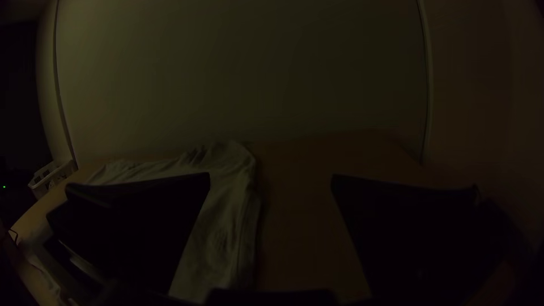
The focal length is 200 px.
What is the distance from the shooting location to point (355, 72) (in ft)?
1.74

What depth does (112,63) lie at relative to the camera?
0.54 metres

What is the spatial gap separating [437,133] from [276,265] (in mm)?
717

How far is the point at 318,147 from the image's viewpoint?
18.95 inches

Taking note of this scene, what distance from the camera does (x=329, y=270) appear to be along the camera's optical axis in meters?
0.17

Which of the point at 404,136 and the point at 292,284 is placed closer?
the point at 292,284

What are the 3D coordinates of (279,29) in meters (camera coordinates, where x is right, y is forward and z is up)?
(0.023, 0.503, 0.286)

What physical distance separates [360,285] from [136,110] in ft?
2.59

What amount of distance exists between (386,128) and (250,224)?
549 mm

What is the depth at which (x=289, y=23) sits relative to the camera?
49.6 cm

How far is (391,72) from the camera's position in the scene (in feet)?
1.71

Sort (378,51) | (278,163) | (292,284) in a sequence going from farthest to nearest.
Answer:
(378,51) → (278,163) → (292,284)

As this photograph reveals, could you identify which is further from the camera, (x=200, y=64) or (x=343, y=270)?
(x=200, y=64)

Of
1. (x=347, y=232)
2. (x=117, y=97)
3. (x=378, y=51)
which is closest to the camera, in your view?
(x=347, y=232)

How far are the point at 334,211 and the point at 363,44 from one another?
19.20 inches

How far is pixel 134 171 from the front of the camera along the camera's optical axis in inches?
18.68

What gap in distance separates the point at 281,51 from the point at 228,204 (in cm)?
42.3

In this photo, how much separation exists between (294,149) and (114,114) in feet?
2.36

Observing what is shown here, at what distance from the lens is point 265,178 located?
0.38 m

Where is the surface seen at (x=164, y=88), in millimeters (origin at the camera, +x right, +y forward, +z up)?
(-354, 570, 137)

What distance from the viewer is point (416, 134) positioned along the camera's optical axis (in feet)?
1.93

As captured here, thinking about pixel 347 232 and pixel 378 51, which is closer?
pixel 347 232

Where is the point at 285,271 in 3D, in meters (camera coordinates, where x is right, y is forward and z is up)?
(0.017, 0.176, -0.159)
